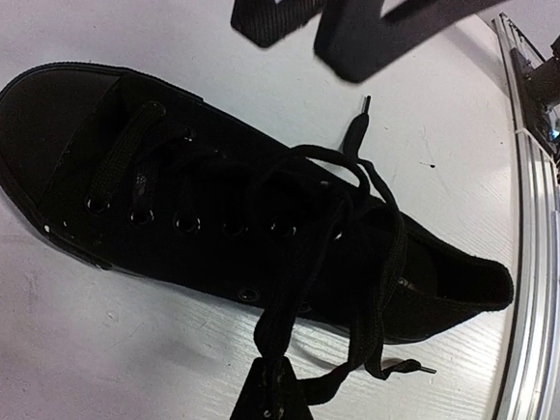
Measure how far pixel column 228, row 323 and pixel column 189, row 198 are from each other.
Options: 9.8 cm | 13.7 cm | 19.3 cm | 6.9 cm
6.9 cm
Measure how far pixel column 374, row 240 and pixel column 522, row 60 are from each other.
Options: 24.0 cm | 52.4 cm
52.4 cm
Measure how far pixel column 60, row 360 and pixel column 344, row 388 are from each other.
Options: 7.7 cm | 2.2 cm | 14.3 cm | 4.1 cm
14.3 cm
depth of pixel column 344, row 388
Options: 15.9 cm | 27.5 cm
15.9 cm
